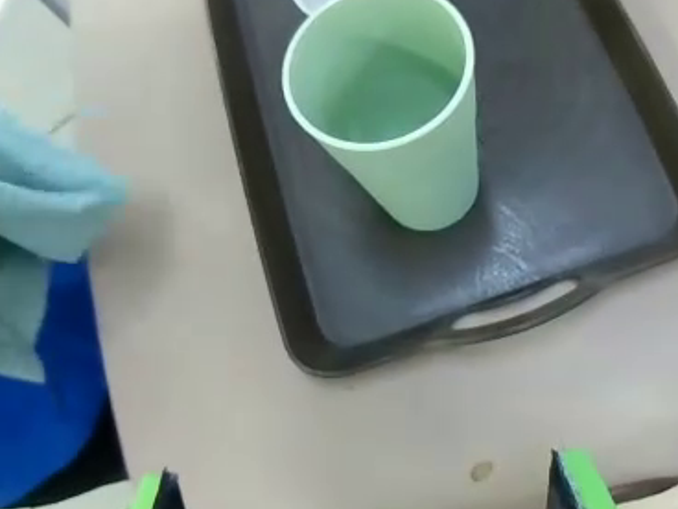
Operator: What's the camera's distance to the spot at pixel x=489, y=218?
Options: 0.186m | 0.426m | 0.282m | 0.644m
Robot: 0.426m
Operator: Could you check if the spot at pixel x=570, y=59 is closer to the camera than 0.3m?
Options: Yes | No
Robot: No
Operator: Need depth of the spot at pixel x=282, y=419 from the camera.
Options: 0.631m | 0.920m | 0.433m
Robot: 0.433m
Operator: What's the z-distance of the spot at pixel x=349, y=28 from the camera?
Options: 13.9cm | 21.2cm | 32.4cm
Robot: 32.4cm
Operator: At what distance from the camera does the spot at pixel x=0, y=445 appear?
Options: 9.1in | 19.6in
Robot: 19.6in
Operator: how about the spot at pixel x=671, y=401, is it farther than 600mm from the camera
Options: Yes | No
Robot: No
